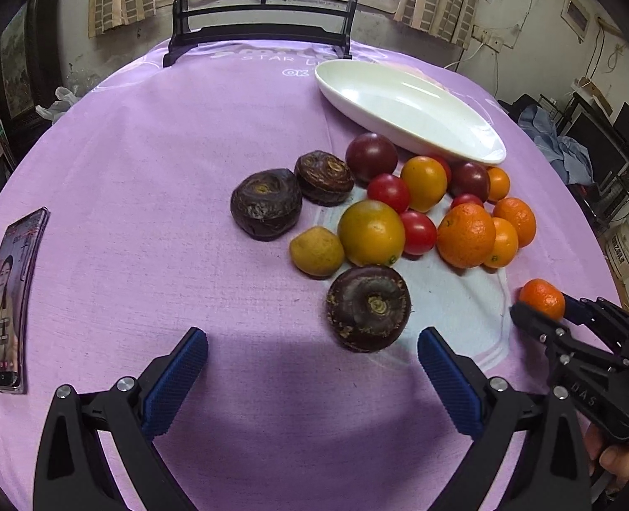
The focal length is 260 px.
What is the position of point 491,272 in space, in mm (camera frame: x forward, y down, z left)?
(165, 13, -137)

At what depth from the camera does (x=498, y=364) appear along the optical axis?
12.5 centimetres

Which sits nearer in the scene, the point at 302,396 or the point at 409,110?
the point at 302,396

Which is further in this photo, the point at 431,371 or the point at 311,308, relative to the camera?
the point at 311,308

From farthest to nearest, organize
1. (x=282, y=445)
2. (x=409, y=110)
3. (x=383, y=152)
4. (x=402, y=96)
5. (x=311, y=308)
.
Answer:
(x=402, y=96), (x=409, y=110), (x=383, y=152), (x=311, y=308), (x=282, y=445)

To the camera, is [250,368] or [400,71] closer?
[250,368]

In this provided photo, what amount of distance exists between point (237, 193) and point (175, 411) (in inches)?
4.68

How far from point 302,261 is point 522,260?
0.668ft

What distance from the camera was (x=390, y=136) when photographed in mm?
200

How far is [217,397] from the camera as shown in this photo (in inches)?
3.96

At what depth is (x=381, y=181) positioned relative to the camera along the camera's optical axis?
0.523 feet

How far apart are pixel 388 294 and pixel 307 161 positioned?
0.10m

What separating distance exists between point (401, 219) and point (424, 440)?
0.13 m

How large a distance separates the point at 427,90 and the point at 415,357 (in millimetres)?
396

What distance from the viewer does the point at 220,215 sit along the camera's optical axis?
0.507 ft

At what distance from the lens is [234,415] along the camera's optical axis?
98 mm

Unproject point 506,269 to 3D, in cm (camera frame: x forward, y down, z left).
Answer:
(17.0, 1.1, -16.0)

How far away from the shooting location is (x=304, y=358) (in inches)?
4.62

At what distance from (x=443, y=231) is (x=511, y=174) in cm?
23.4

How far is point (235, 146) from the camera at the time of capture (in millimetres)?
195

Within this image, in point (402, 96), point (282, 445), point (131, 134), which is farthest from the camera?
point (402, 96)

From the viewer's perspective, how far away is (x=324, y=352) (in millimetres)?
120

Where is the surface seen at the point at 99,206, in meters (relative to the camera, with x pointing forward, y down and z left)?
(0.144, -0.038, 0.165)
